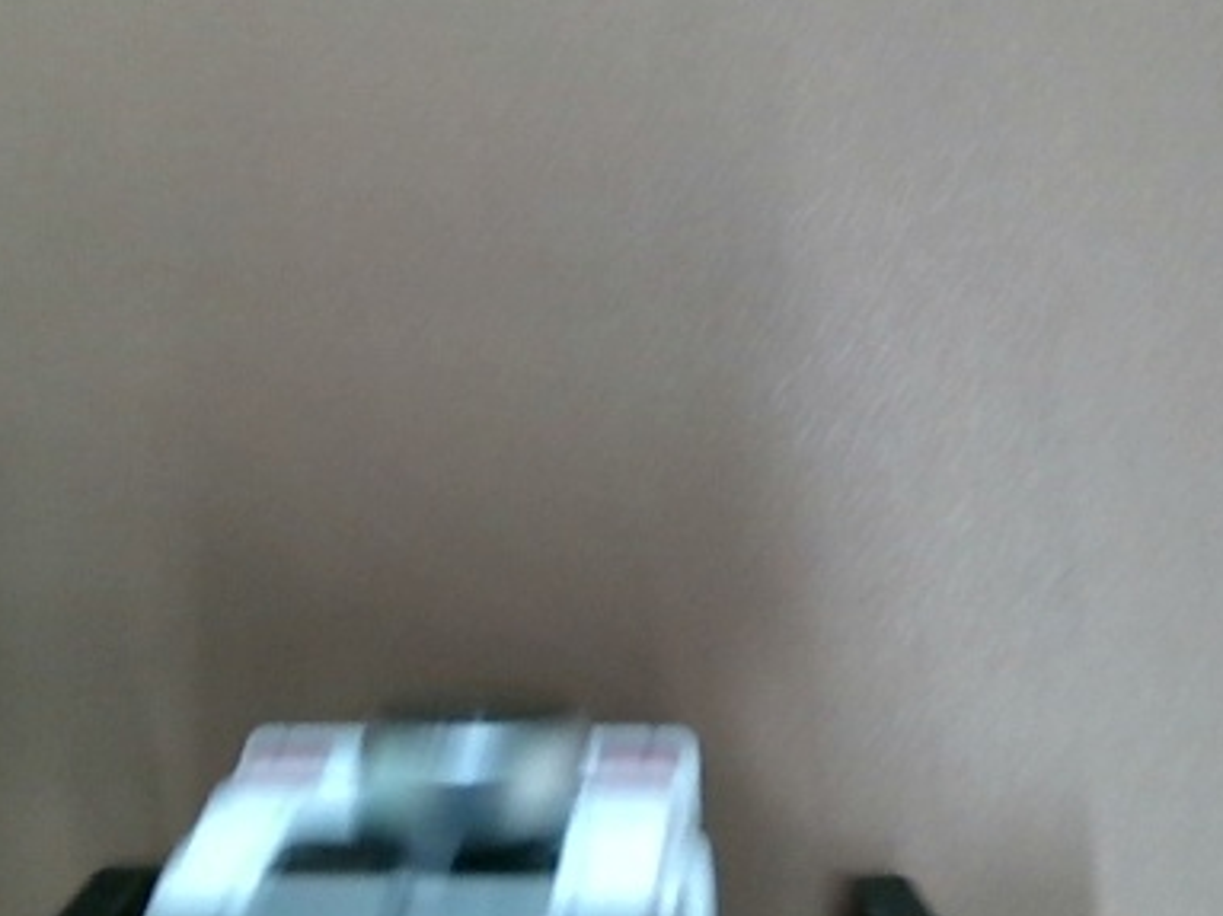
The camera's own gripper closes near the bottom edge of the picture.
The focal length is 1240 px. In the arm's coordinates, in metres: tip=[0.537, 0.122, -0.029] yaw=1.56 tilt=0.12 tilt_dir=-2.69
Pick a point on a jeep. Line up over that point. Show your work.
Jeep: pixel (464, 879)
Spot straight below the gripper: (510, 896)
Error right in the picture ≈ 0.001 m
Error up in the picture ≈ 0.018 m
Picture right, in the arm's axes = (cos(yaw), sin(yaw)) = (cos(1.56), sin(1.56)) = (0.011, 1.000)
Picture up, in the arm's axes = (-sin(yaw), cos(yaw)) = (-1.000, 0.011)
Move = error right · picture right + error up · picture up = 0.001 · (0.011, 1.000) + 0.018 · (-1.000, 0.011) = (-0.018, 0.001) m
New position = tip + move = (0.537, 0.122) + (-0.018, 0.001) = (0.519, 0.123) m
Distance to move = √((-0.018)² + 0.001²) = 0.018 m
Lined up to begin with (within 0.02 m)? 0.018 < 0.02, so yes
